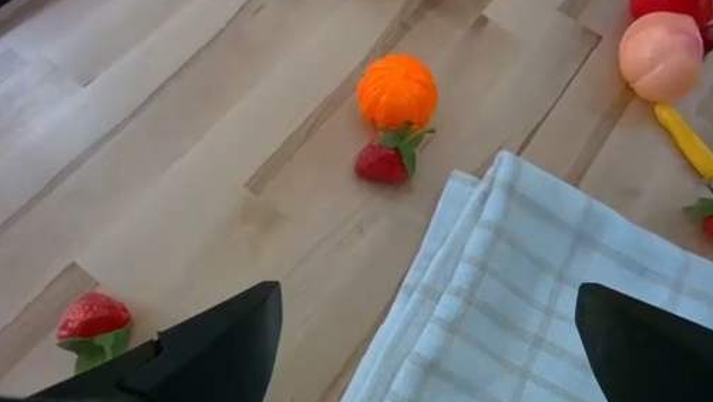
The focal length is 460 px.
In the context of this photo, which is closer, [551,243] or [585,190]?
[551,243]

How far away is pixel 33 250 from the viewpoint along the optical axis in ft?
0.925

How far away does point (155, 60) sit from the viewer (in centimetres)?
33.8

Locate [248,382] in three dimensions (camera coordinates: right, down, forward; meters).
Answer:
(-0.020, 0.034, 0.087)

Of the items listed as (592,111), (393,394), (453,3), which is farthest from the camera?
(453,3)

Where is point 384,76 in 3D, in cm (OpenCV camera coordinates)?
(1.9, -7.8, 29.4)

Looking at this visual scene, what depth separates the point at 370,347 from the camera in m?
0.248

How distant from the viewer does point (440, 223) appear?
0.884ft

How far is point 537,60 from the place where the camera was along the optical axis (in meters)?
0.345

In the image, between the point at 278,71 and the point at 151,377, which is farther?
the point at 278,71

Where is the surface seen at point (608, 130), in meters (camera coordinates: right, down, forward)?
(0.182, -0.051, 0.322)

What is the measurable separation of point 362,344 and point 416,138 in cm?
12.9

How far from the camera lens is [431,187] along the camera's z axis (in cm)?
30.1

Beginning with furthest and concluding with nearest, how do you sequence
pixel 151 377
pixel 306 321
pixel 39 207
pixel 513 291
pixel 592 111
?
pixel 592 111 > pixel 39 207 > pixel 306 321 > pixel 513 291 > pixel 151 377

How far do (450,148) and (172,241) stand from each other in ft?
0.612

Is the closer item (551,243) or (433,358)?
(433,358)

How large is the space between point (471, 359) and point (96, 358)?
193 millimetres

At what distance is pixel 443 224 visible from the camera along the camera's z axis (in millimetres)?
268

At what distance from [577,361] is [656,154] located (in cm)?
17.3

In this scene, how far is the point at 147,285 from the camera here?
274mm

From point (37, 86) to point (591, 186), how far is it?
381 mm

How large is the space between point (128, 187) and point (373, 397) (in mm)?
198

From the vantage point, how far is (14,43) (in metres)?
0.341
